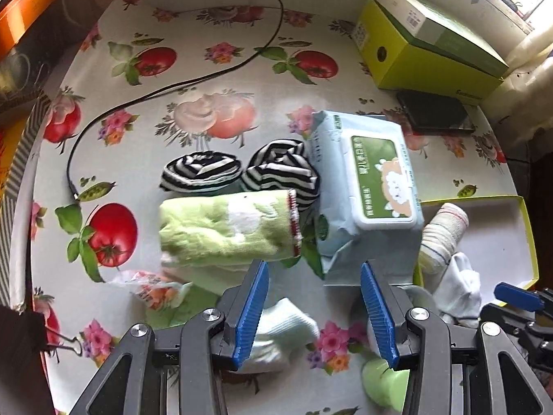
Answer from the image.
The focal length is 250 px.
How wide does the hand have to open to take the green towel near (231,229)?

Close to 5.5 cm.

Camera distance of the green towel near (231,229)?

Roughly 17.8 cm from the viewpoint.

